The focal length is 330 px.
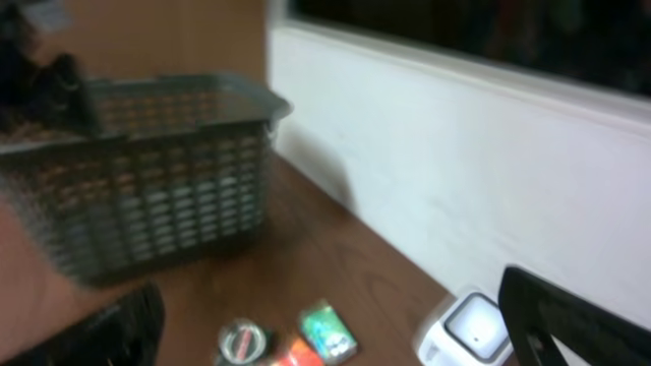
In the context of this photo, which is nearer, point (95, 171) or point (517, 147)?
point (95, 171)

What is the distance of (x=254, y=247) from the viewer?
650 mm

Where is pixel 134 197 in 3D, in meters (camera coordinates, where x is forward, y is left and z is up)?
(0.462, 0.264, -0.023)

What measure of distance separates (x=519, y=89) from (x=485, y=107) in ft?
0.159

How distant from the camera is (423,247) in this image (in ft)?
2.058

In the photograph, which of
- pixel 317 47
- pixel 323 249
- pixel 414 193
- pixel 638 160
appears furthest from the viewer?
pixel 317 47

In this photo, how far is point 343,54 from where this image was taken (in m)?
0.685

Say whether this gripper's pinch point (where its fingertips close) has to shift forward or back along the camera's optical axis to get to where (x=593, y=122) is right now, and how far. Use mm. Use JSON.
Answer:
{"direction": "forward", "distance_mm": 277}

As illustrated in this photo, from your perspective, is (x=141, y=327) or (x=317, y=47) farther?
(x=317, y=47)

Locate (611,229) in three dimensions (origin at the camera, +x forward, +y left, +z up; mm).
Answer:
(380, -337, -55)

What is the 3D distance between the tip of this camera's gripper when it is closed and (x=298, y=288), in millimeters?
501

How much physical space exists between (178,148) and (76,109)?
16.2cm

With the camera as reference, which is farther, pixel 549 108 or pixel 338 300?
pixel 338 300

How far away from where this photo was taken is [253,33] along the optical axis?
2.893 ft

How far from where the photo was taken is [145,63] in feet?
2.550

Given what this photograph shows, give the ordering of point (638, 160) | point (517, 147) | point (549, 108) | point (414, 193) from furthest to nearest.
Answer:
1. point (414, 193)
2. point (517, 147)
3. point (549, 108)
4. point (638, 160)

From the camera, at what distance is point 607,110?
0.364 metres

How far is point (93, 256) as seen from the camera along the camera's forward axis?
0.483 m

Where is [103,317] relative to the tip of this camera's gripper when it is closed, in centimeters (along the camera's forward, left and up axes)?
(-2.3, 4.8, 0.5)

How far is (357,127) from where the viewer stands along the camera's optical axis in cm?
70.2

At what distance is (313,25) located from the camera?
798 millimetres

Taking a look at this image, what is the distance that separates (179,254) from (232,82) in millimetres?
353

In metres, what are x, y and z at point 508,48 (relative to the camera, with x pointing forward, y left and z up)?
(0.502, -0.284, 0.204)

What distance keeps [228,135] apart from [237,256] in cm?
25.4

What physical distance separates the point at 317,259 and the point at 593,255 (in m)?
0.418

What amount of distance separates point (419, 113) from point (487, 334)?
1.147 feet

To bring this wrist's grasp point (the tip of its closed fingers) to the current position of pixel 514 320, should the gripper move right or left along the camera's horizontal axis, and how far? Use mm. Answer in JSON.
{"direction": "right", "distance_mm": 52}
